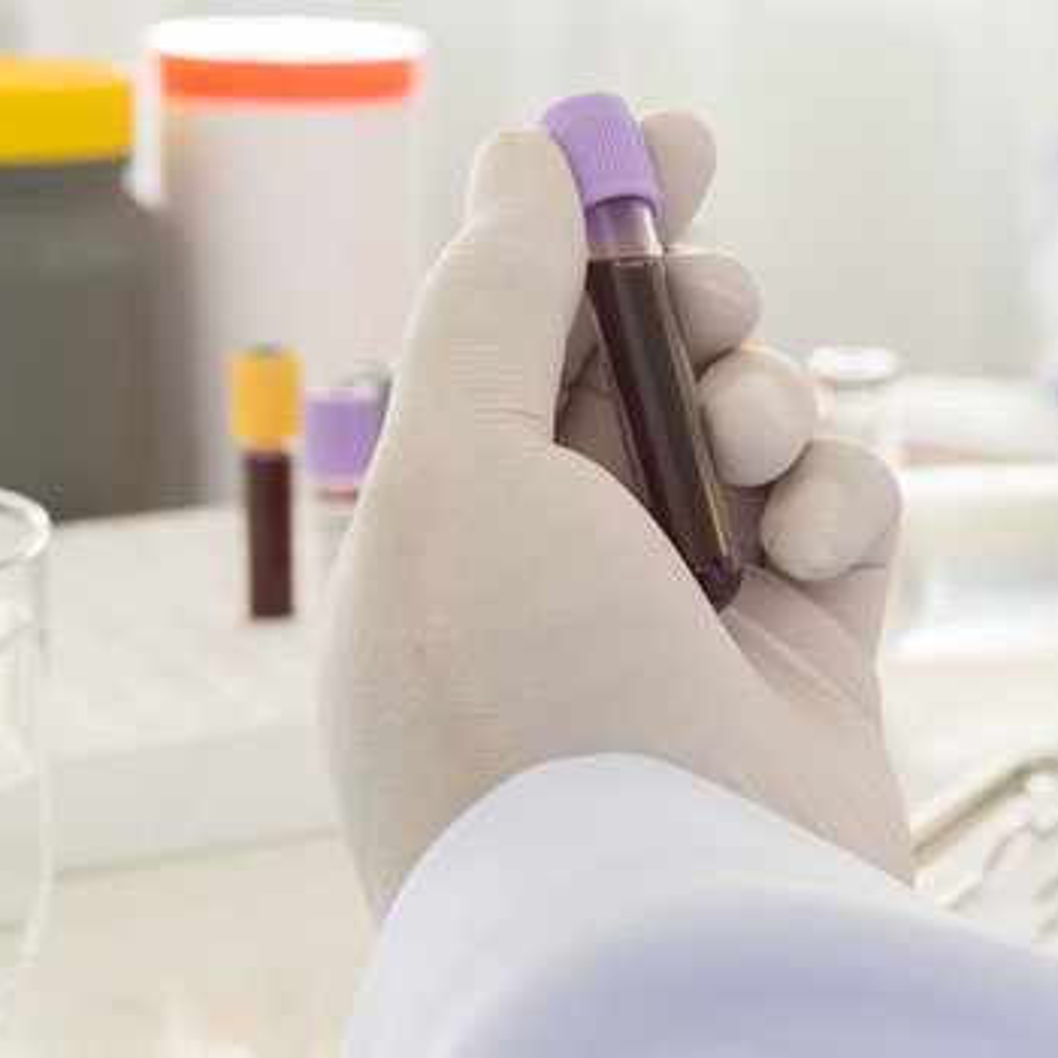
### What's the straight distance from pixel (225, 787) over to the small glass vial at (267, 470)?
Somewhere around 0.132 m.

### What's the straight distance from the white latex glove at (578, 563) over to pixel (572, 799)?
Somewhere around 0.042 m.

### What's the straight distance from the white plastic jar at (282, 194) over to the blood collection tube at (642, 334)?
Somewhere around 0.399 m.

